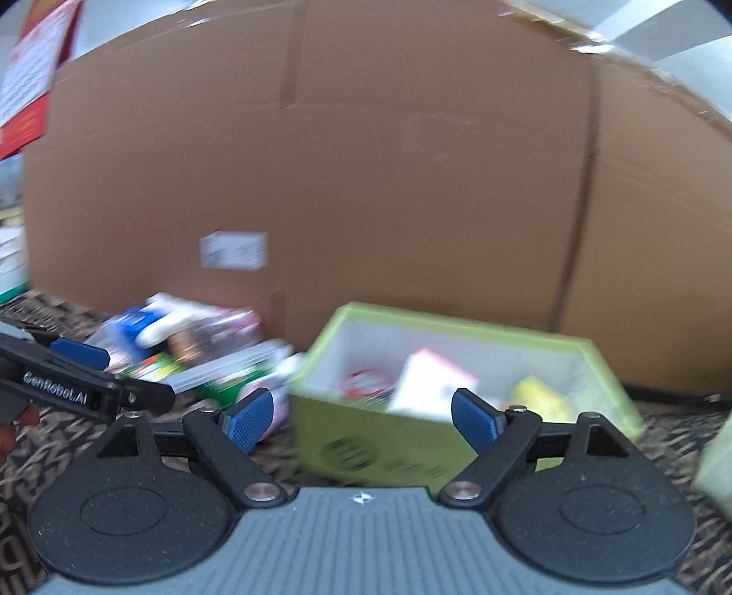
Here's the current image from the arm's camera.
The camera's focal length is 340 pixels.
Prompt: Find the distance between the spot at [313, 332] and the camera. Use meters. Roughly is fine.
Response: 0.40 meters

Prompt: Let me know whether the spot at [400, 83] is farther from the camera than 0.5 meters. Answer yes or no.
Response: no

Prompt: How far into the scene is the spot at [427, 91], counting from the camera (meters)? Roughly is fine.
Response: 0.29 meters

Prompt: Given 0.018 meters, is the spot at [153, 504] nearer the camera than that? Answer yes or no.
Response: no

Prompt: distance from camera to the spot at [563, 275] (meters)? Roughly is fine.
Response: 0.34 meters

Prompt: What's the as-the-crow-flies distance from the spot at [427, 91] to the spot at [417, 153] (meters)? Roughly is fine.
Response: 0.07 meters

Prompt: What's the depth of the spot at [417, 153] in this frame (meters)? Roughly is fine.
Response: 0.31 meters

